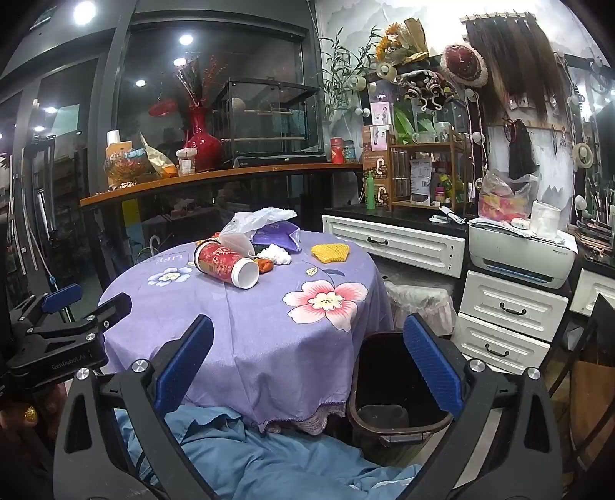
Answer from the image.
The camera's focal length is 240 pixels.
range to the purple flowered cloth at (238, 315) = 0.384 m
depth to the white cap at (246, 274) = 0.475 m
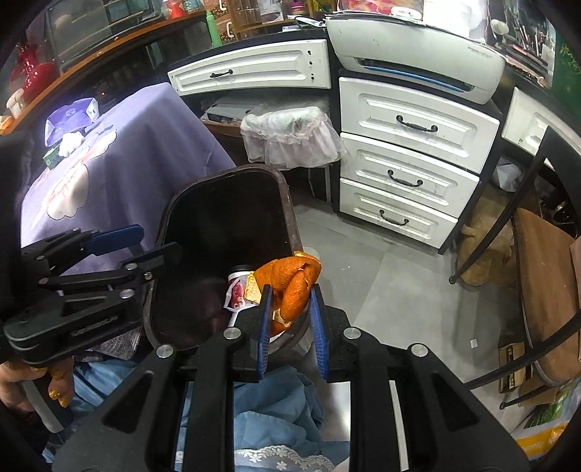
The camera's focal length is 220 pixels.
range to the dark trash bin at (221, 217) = 0.422 m
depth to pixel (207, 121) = 0.913 m
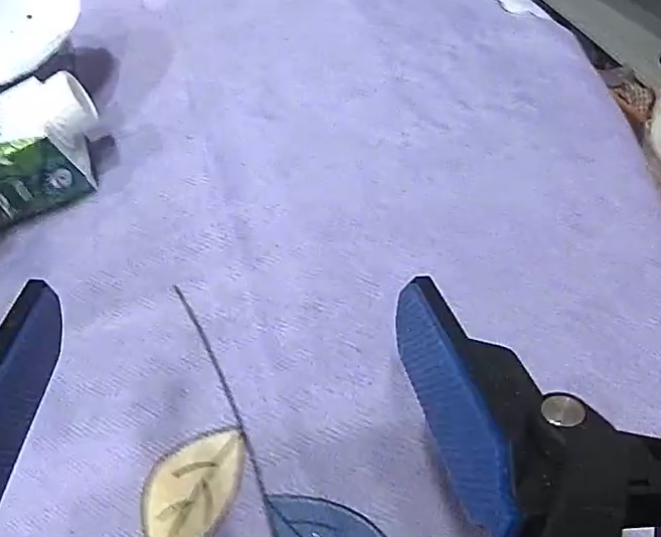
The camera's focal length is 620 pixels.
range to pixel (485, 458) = 0.084 m
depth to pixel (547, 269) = 0.206 m
